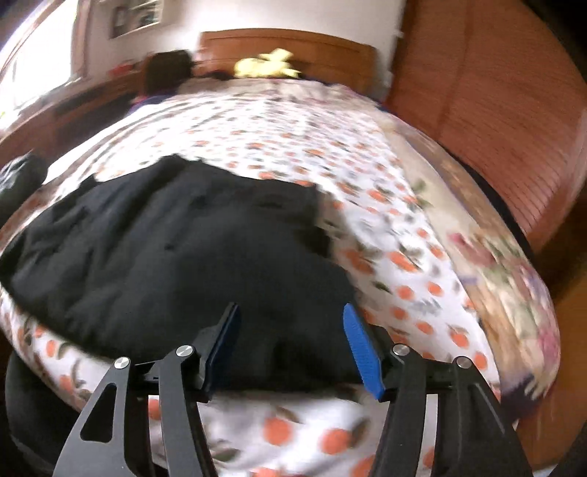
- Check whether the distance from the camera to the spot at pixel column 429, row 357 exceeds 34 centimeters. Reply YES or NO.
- NO
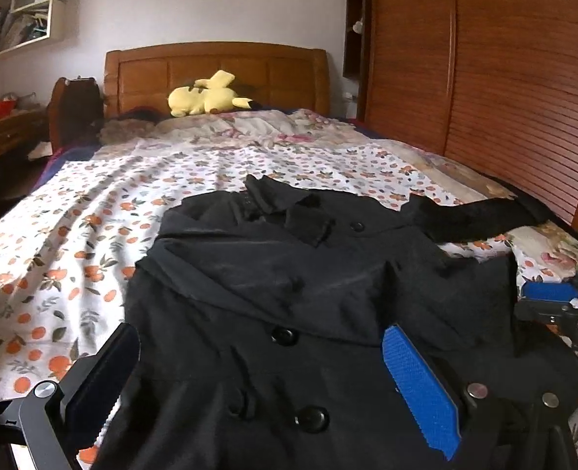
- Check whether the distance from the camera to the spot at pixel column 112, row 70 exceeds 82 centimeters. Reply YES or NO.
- YES
